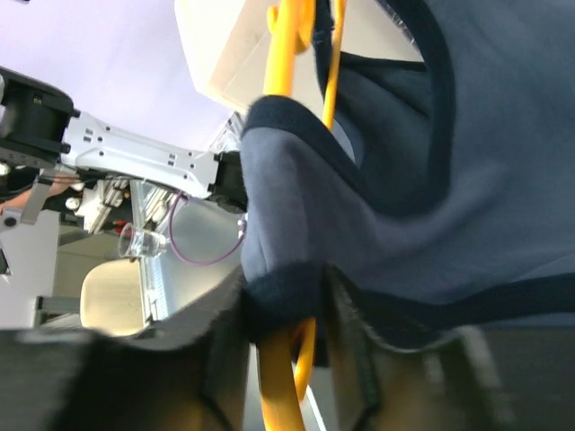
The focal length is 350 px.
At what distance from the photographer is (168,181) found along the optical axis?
50.0 cm

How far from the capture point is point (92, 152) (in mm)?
444

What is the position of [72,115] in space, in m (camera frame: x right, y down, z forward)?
(-0.274, -0.130, 0.436)

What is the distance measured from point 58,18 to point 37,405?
0.762m

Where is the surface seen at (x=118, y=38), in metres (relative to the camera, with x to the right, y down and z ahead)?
(-0.318, -0.333, 0.640)

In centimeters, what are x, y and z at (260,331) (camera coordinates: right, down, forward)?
(-1.0, 3.6, 11.2)

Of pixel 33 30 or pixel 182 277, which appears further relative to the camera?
pixel 182 277

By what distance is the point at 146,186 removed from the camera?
1.130 meters

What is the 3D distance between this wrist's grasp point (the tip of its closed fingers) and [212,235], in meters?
0.649

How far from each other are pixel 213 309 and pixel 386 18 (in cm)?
41.4

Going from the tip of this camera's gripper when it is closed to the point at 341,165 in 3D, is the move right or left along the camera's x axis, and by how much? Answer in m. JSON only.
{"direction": "right", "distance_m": 0.023}

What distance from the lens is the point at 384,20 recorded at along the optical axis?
0.393 metres

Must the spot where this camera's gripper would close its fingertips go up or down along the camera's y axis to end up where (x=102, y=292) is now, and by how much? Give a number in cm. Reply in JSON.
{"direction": "down", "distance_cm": 28.3}

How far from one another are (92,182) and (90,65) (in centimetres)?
87.8

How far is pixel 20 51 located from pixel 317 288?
2.475 feet

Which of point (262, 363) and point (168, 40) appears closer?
point (262, 363)

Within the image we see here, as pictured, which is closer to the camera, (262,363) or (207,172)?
(262,363)

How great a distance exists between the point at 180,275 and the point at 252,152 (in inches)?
30.19

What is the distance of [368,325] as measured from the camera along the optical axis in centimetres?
7.7

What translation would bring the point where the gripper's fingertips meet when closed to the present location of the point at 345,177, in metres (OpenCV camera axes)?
(0.025, -0.037, 0.002)

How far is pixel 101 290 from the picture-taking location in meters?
1.449

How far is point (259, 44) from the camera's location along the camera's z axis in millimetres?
365

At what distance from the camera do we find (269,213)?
0.122m

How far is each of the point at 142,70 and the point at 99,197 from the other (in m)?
0.842

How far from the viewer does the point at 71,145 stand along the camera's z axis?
0.431 m

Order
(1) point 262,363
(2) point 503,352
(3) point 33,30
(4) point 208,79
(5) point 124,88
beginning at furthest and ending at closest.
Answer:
(5) point 124,88 → (3) point 33,30 → (4) point 208,79 → (1) point 262,363 → (2) point 503,352

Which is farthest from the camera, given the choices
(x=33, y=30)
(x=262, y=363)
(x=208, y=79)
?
(x=33, y=30)
